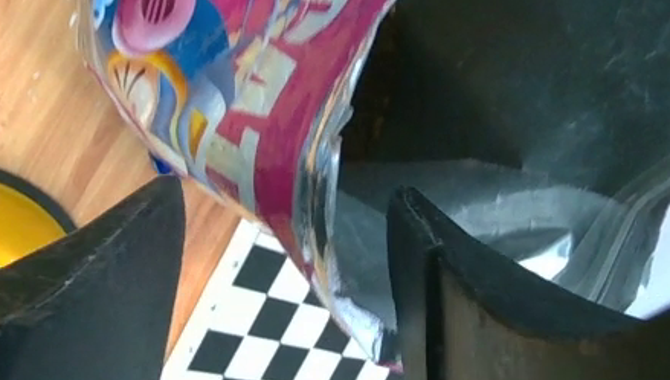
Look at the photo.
Guess how far the spot at pixel x=544, y=318 is from the lens. (Unit: cm) A rough figure will do.
8 centimetres.
The spot at pixel x=96, y=260 — depth? (Unit: cm) A rough figure will do.
10 centimetres.
How much distance separates the camera from the spot at pixel x=66, y=55? (Unit: cm) A rough figure will do.
37 centimetres.
